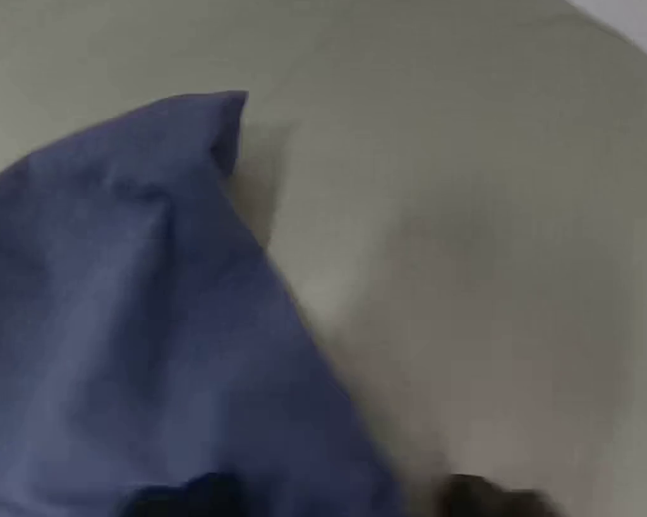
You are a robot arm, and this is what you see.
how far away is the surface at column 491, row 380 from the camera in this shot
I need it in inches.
Depth: 4.2 in.
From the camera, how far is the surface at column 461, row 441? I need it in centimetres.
The camera is 9.9 cm from the surface at column 461, row 441.
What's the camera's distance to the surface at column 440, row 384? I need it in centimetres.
I'd estimate 10.7 cm.
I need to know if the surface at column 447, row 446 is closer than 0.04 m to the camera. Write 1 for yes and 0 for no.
0
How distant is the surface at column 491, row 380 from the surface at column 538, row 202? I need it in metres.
Straight line: 0.088 m.
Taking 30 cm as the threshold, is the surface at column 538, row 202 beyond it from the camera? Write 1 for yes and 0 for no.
0
